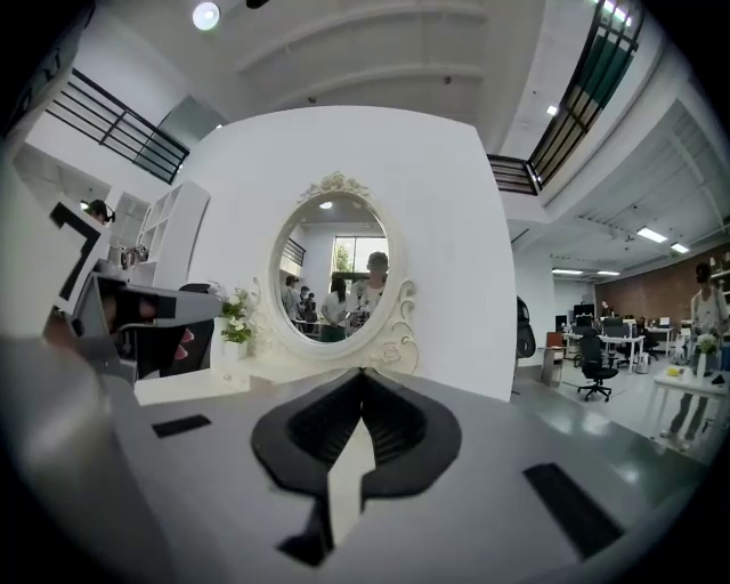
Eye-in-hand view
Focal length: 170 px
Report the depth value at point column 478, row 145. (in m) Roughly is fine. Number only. 0.61
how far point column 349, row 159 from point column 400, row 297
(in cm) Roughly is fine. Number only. 64
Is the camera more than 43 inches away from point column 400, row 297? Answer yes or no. No
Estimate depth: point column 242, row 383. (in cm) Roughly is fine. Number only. 45
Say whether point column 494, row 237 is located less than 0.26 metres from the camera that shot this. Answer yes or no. No
